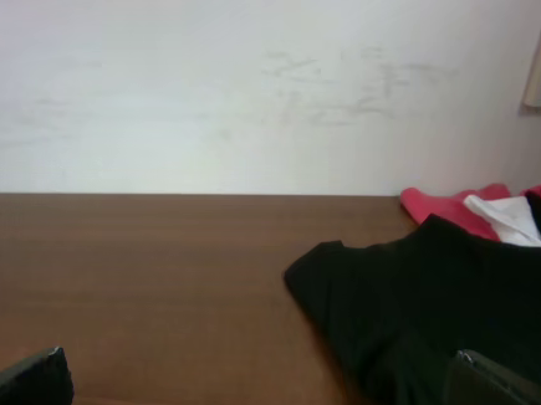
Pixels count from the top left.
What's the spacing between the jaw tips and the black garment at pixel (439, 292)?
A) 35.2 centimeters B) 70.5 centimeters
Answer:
A) 35.2 centimeters
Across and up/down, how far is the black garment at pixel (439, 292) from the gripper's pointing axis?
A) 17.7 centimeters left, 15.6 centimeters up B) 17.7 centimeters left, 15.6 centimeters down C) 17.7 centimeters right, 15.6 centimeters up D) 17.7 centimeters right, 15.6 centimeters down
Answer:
D) 17.7 centimeters right, 15.6 centimeters down
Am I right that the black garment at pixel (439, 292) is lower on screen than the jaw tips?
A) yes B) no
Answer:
B) no
